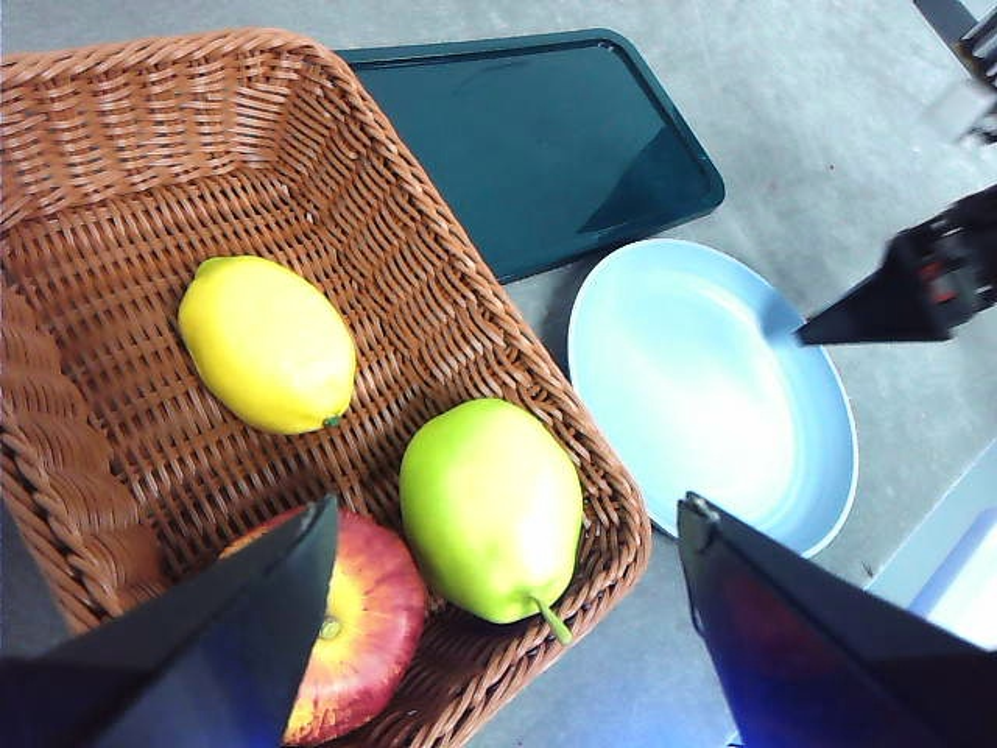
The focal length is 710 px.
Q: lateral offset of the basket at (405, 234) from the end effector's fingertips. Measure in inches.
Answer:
Left by 1.9 in
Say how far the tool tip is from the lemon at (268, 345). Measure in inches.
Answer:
6.4 in
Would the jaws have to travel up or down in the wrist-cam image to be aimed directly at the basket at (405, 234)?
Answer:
Up
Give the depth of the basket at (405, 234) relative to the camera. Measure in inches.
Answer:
13.0 in
